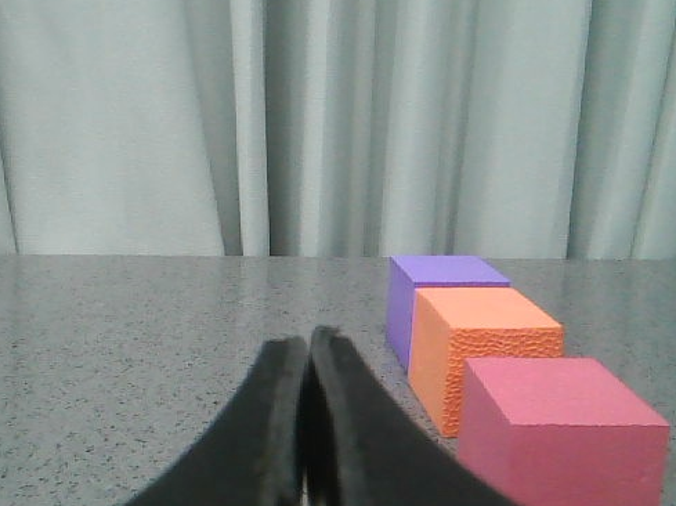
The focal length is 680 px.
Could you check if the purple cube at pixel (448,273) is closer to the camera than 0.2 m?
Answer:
no
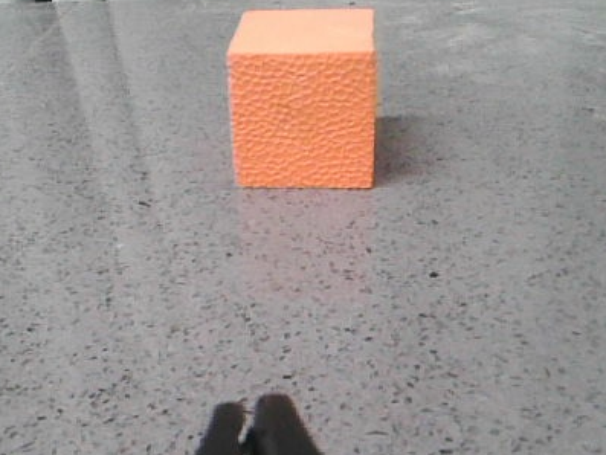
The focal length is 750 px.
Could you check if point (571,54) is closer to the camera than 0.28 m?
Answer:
no
